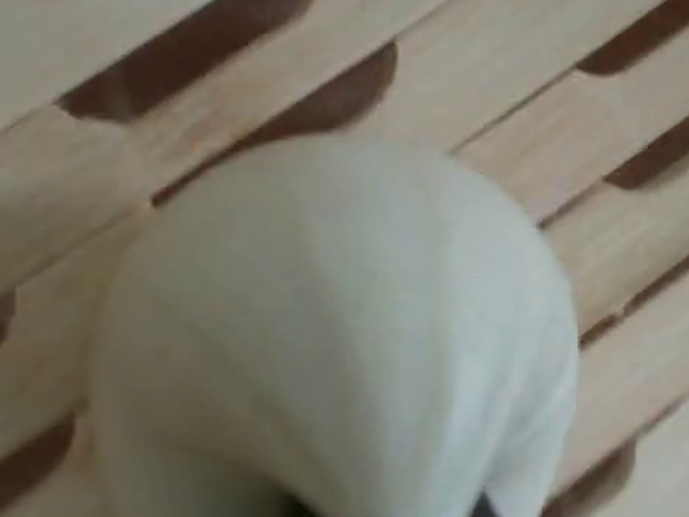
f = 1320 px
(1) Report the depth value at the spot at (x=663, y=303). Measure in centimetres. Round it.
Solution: Around 16 cm.
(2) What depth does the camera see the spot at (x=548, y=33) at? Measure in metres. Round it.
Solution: Around 0.15 m.
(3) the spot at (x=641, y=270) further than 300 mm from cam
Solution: No.
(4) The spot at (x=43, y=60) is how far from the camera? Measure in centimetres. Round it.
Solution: Around 13 cm.
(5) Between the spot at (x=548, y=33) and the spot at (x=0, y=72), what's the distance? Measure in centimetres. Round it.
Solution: Around 6 cm.
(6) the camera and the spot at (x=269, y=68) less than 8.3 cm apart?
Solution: No.
